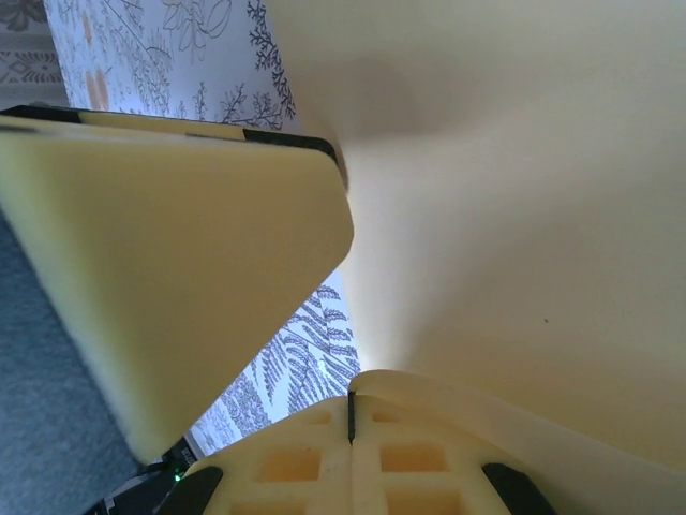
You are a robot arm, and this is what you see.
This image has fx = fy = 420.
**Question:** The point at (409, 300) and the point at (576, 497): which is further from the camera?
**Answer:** The point at (409, 300) is further away.

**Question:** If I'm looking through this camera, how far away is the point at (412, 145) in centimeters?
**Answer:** About 8.2 centimeters.

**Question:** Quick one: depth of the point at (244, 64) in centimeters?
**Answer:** The camera is 12.6 centimeters from the point at (244, 64).

